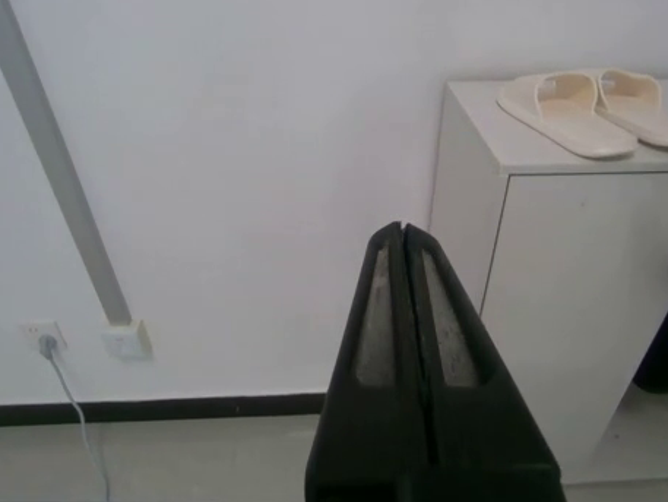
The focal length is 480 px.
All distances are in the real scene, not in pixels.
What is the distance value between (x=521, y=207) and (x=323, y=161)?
29.8 cm

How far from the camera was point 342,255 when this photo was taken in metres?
0.703

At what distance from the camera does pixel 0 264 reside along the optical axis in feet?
2.263

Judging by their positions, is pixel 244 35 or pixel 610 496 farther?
pixel 610 496

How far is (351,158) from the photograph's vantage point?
2.045 ft

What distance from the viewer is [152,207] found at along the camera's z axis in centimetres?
64.8

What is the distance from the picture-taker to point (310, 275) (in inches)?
28.36

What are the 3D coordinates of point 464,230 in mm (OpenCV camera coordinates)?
(138, -22, 498)

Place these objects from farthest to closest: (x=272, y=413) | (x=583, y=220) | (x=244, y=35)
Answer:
(x=272, y=413) > (x=244, y=35) > (x=583, y=220)

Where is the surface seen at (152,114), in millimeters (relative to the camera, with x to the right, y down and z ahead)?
(-217, -163, 583)

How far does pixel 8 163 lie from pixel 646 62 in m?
0.809

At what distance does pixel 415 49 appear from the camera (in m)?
0.555

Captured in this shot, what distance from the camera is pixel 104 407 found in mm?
851

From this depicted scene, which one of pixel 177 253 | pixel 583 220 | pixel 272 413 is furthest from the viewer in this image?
pixel 272 413

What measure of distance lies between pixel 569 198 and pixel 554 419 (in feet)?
1.135

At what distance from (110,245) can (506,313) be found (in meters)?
0.533

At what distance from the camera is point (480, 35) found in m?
0.551

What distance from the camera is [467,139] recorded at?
0.468 m

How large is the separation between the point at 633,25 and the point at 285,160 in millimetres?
458

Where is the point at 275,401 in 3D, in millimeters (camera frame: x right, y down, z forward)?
(-106, 272, 861)

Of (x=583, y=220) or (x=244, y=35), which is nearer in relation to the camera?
(x=583, y=220)

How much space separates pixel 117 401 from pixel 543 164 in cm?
80.1
